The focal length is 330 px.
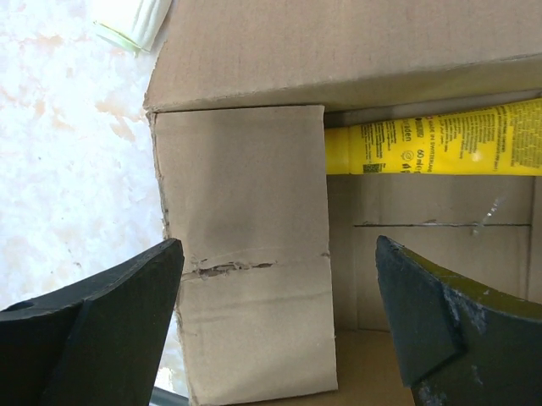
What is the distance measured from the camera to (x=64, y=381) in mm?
71

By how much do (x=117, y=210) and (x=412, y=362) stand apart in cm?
27.5

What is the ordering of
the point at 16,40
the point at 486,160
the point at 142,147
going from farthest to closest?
the point at 16,40 → the point at 142,147 → the point at 486,160

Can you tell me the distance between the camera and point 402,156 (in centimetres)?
18.6

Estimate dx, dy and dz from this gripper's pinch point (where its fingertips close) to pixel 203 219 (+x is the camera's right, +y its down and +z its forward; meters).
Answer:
(-0.034, -0.012, 0.004)

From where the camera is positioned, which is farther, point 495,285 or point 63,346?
point 495,285

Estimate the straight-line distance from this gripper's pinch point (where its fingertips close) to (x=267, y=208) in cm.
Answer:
1.8

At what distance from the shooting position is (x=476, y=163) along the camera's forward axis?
0.18 meters

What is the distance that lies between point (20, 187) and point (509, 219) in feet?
1.41

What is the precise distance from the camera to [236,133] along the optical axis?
149 mm

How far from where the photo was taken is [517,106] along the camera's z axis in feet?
0.57

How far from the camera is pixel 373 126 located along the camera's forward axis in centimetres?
19.0

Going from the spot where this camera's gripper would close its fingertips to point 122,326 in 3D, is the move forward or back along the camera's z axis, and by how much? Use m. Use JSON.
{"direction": "back", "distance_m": 0.056}

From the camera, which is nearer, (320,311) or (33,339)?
(33,339)

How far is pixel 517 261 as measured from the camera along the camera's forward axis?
201 mm

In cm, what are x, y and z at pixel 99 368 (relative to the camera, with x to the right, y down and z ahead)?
(-4.4, 4.2, 8.2)

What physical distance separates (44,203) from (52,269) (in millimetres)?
71

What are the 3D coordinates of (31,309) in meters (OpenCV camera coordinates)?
(-0.053, 0.023, 0.071)

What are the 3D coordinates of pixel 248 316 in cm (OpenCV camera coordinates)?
(-1.3, 5.4, 15.9)

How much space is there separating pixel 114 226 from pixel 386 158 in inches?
9.75

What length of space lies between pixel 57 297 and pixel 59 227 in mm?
296

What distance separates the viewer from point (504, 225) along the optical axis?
20.0cm

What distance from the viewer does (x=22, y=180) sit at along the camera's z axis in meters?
0.34

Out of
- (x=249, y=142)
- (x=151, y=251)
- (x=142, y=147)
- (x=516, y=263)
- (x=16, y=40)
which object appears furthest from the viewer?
(x=16, y=40)

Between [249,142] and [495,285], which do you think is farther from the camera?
[495,285]

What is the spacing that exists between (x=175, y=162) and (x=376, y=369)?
159mm

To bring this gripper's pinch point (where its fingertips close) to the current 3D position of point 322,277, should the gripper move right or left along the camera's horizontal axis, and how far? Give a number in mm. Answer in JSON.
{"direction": "right", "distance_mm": 21}
